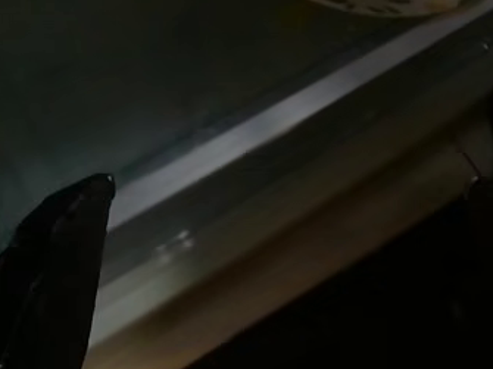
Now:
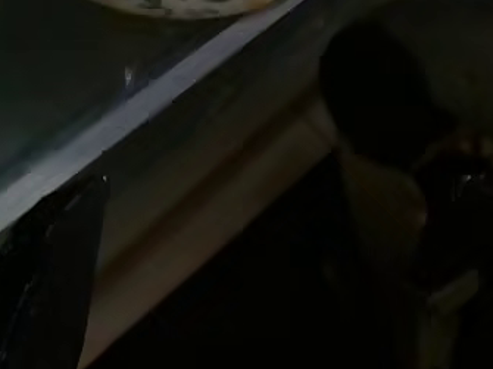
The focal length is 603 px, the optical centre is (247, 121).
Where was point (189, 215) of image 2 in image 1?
[325, 225]
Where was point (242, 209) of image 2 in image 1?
[378, 228]
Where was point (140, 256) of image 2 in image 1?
[273, 256]
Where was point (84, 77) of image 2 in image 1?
[265, 60]
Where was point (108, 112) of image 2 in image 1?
[283, 94]
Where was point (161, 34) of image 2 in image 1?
[340, 28]
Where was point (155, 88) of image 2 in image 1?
[329, 78]
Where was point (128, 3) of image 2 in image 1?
out of view
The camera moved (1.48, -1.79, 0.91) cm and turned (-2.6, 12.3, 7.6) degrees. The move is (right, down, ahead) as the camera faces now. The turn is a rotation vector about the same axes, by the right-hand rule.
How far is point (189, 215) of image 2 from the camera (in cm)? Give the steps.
Same point in image 1: (325, 225)
Lens distortion: small
Without the rotation = (325, 225) rotated by (2.6, -12.3, -7.6) degrees = (206, 194)
Parallax in y = 194 - 215 = -21 px
Pixels from centre = 194 - 121 = 73 px
Depth = (focal length · move down - pixels from centre · move ahead) / parallax = (603 · (-1.79) - 73 · 0.91) / (-21) = (-1079.37 - 66.43) / (-21) = -1145.8 / (-21) = 54.6 cm
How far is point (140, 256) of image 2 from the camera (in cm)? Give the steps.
Same point in image 1: (273, 256)
Lens distortion: small
Without the rotation = (273, 256) rotated by (2.6, -12.3, -7.6) degrees = (159, 233)
Parallax in y = 233 - 256 = -23 px
Pixels from centre = 233 - 121 = 112 px
Depth = (focal length · move down - pixels from centre · move ahead) / parallax = (603 · (-1.79) - 112 · 0.91) / (-23) = (-1079.37 - 101.92) / (-23) = -1181.29 / (-23) = 51.4 cm
